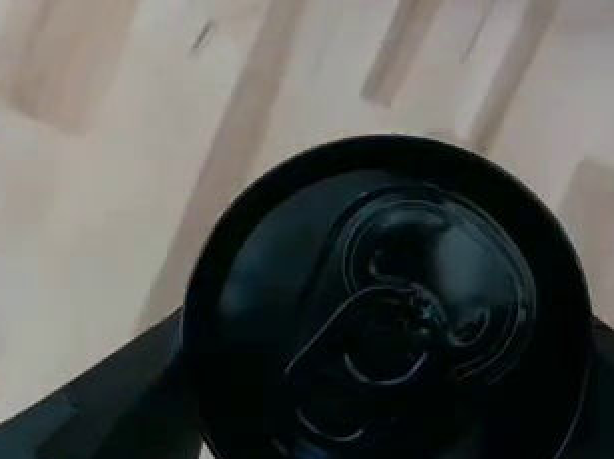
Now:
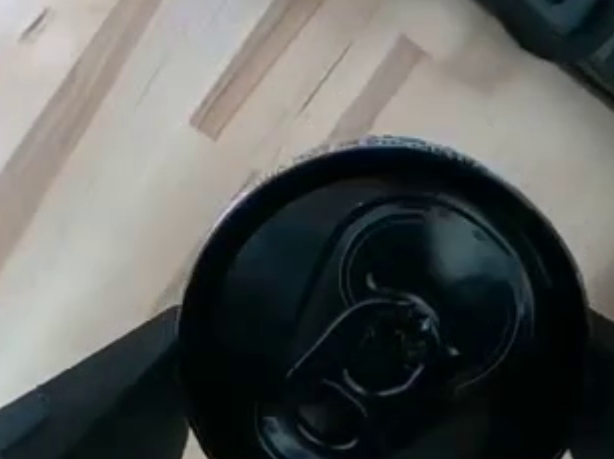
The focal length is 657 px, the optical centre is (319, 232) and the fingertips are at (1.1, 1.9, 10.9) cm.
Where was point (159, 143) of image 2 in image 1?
[337, 119]
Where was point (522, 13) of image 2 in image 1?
out of view
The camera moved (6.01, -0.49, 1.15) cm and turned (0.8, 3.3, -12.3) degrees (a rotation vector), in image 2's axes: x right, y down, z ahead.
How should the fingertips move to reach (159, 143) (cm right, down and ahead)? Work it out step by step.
Match in image 1: (337, 119)
Lens distortion: small
With the camera's turn undone = (337, 119) rotated by (-0.8, -3.3, 12.3) degrees = (322, 131)
Parallax in x = 322 − 159 = 163 px
Pixels from centre = 322 − 319 = 3 px
Depth = (focal length × move right − pixels from centre × move ahead) / parallax = (657 × 6.01 − 3 × 1.15) / 163 = (3948.57 − 3.45) / 163 = 3945.12 / 163 = 24.2 cm
Right of the camera = (x − centre x) × depth / focal length = (159 − 319) × 24.2 / 657 = -5.9 cm
Down from the camera = (y − centre y) × depth / focal length = (143 − 232) × 24.2 / 657 = -3.3 cm
From the fingertips = (right, down, depth) − fingertips = (-5.9, -3.3, 24.2) − (1.1, 1.9, 10.9) = (-7.0, -5.2, 13.3) cm
Is that point where the fingertips would close? no
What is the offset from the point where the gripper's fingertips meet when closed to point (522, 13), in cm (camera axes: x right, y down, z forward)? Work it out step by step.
Match in image 1: out of view, so can't triangulate
Depth by eye ≈ 22.2 cm
Right of the camera = (x − centre x) × depth / focal length = (522 − 319) × 22.2 / 657 = 6.9 cm
Down from the camera = (y − centre y) × depth / focal length = (13 − 232) × 22.2 / 657 = -7.4 cm
From the fingertips = (right, down, depth) − fingertips = (6.9, -7.4, 22.2) − (1.1, 1.9, 10.9) = (5.8, -9.3, 11.3) cm
Is that point where the fingertips would close? no
